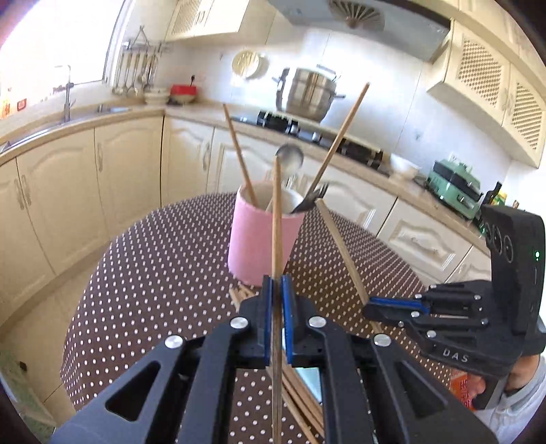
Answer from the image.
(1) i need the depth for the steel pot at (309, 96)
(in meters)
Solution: About 0.817 m from the camera.
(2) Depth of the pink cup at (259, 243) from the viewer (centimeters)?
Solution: Somewhere near 23.5 cm.
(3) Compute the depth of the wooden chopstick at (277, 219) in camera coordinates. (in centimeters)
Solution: Estimated at 14.5 cm.
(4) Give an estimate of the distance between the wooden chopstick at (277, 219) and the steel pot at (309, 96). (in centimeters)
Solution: 91.3 cm or so.
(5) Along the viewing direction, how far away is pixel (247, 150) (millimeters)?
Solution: The camera is 839 mm from pixel (247, 150).
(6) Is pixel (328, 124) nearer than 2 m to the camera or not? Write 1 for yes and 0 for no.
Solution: 1
